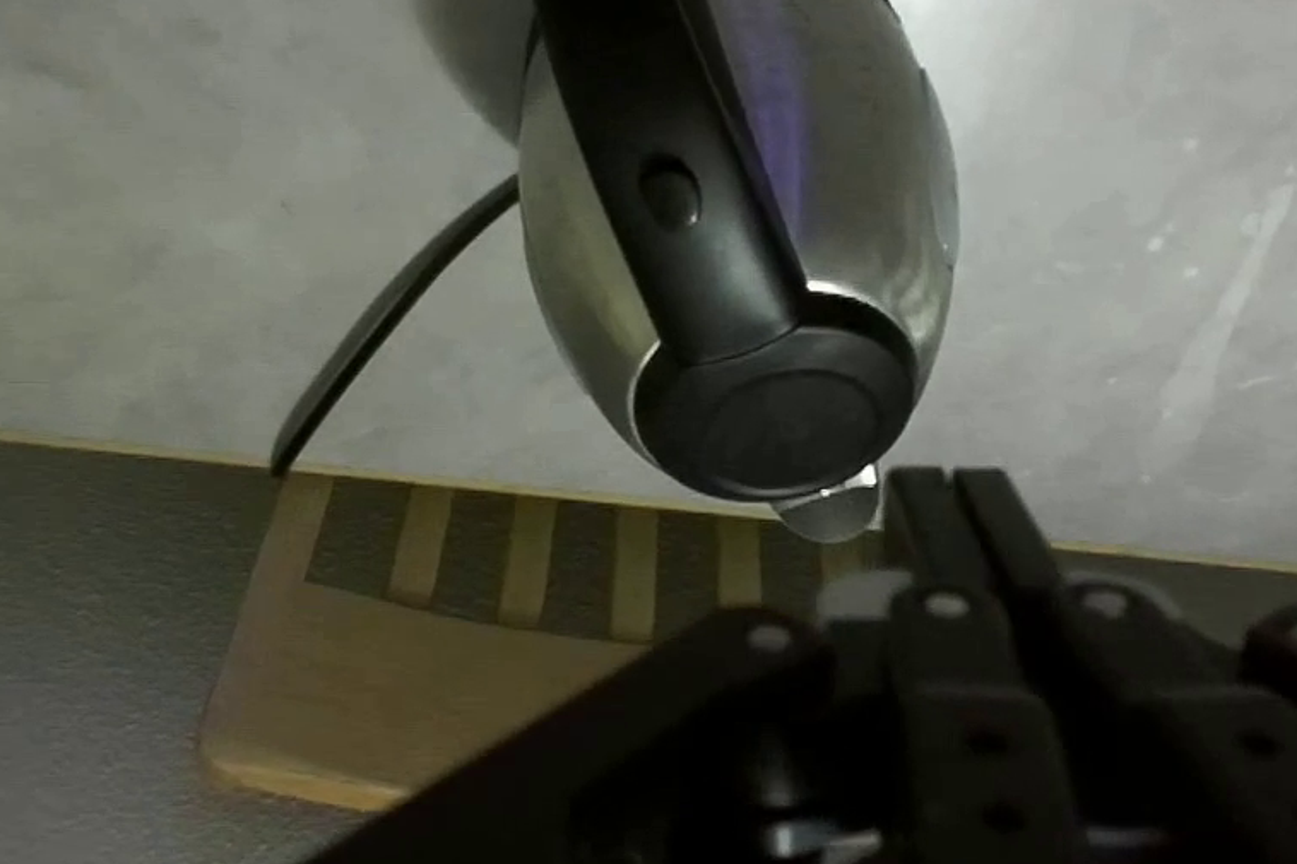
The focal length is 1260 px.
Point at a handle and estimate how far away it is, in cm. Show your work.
Pixel: (610, 12)
Edge pixels: (577, 135), (712, 80)
Apparent size = √((712 − 577)² + (135 − 80)²) = 146 px
Physical size ≈ 3.6 cm
Depth = focal length × physical size / apparent size = 1260 × 3.6 / 146 = 31.1 cm
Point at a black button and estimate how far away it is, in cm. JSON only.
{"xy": [671, 192], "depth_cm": 31.5}
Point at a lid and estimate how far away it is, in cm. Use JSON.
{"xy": [779, 416], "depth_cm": 36.0}
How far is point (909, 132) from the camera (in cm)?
38.8
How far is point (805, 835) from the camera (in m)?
0.124
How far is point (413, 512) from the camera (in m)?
0.694
